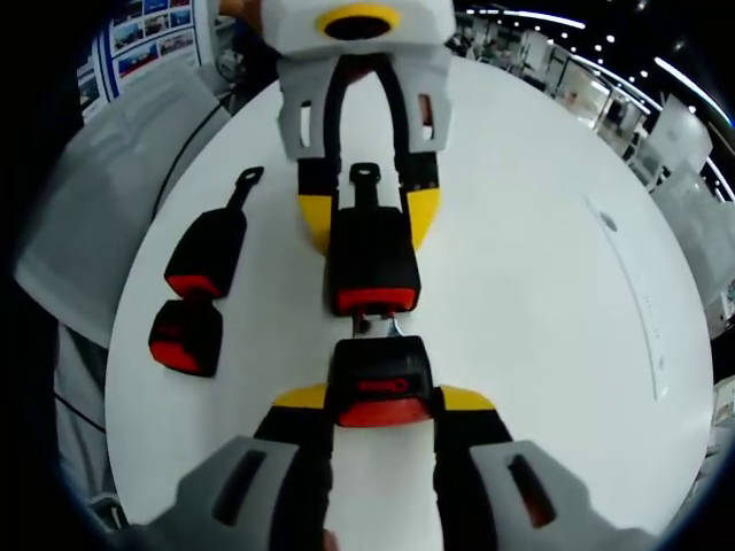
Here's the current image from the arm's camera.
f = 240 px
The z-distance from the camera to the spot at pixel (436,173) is 129 mm.
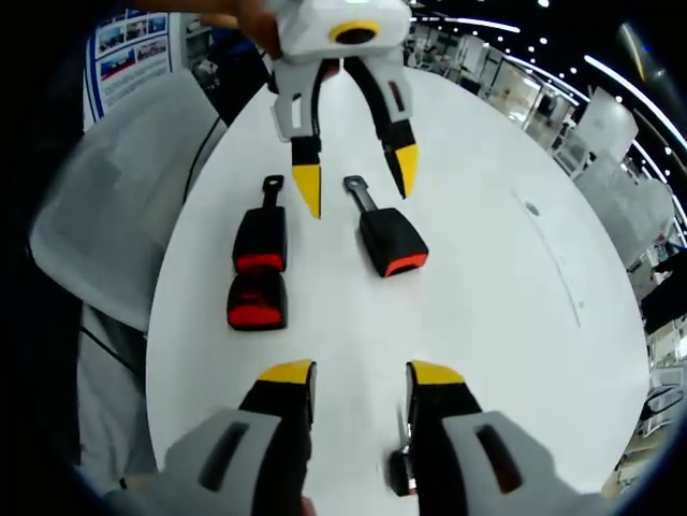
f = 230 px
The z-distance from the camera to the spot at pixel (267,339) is 180 mm.
